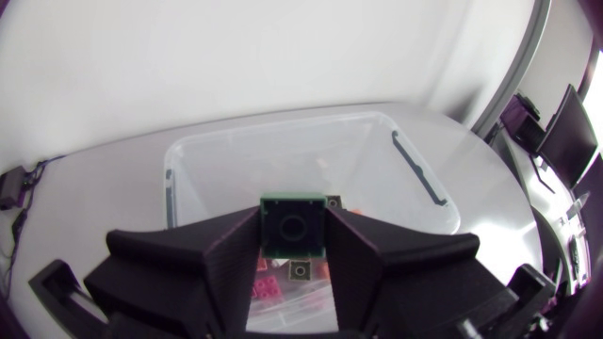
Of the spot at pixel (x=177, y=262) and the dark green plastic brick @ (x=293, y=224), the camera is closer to the spot at pixel (x=177, y=262).
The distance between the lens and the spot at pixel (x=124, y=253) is 1.5 inches.
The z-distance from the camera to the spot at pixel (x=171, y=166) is 7.2 inches.
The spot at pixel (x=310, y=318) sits 9.5 inches from the camera.
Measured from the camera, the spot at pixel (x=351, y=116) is 10.5 inches away.
